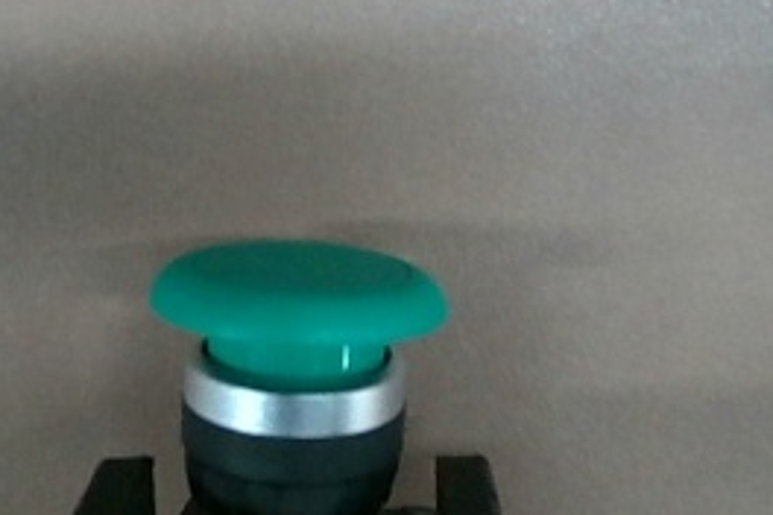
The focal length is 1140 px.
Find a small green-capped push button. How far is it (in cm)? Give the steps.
Pixel: (297, 317)
Edge pixels: (162, 316), (443, 316)
Size in the image = 443 − 162 = 281 px
Real size ≈ 3.5 cm
Depth = focal length × real size ÷ size in the image = 1140 × 3.5 ÷ 281 = 14.2 cm
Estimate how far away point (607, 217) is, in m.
0.172
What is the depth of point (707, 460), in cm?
17.6
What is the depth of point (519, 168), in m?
0.172
